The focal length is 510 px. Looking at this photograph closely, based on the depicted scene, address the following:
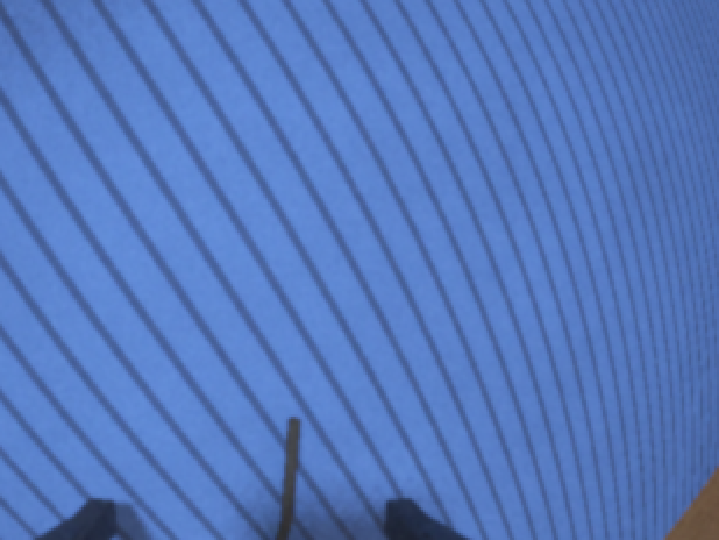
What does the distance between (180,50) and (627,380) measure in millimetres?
239

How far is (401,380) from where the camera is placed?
0.554 feet

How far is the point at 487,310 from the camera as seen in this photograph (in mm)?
182

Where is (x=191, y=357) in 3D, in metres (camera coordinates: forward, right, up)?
(0.137, -0.047, -0.024)

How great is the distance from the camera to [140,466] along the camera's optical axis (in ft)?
0.436

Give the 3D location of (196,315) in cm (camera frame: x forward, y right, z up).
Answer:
(13.6, -4.5, -1.2)

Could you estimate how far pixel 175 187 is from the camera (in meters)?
0.130

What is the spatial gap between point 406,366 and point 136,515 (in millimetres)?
100

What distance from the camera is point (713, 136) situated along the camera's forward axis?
0.832ft

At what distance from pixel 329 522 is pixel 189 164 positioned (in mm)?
127

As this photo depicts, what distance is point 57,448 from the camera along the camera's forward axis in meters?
0.121

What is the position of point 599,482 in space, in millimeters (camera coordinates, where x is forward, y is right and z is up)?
(236, 131, -106)

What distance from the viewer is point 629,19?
8.24 inches

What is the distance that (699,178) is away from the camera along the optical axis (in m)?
0.247

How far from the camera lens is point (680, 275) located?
0.804ft
